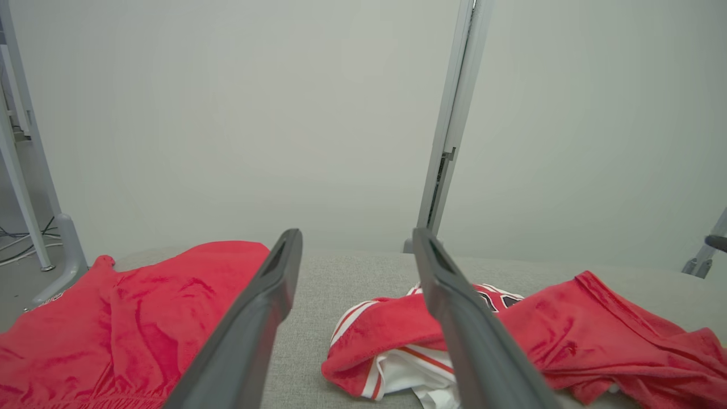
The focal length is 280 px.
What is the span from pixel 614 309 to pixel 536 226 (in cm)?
53.0

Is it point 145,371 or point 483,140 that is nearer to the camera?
point 145,371

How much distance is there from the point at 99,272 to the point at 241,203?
0.390m

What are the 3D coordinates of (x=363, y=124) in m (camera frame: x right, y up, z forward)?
(0.000, 0.223, 0.657)

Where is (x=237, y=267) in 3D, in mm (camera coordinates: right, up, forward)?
(-147, -59, 322)

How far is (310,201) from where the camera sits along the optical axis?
28.32 inches

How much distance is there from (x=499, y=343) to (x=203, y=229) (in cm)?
80.4

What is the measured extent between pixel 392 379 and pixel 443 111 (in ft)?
2.011

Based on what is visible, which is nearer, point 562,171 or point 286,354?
point 286,354

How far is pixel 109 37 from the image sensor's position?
54.2cm

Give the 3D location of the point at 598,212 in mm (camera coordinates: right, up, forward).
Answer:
(690, 15, 791)

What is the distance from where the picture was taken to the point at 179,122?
0.622 meters

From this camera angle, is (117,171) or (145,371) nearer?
(145,371)

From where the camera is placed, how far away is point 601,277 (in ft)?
1.521

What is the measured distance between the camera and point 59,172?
63.7cm

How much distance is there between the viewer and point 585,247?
2.738ft

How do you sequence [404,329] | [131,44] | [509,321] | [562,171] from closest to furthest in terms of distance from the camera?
[404,329] → [509,321] → [131,44] → [562,171]

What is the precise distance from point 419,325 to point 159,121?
721mm

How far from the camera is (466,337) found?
6.5cm

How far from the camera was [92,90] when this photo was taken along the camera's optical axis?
22.72 inches

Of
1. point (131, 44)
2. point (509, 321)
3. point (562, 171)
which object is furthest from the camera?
point (562, 171)

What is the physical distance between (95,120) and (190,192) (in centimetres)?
25.6

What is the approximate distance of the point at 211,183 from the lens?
0.681 meters
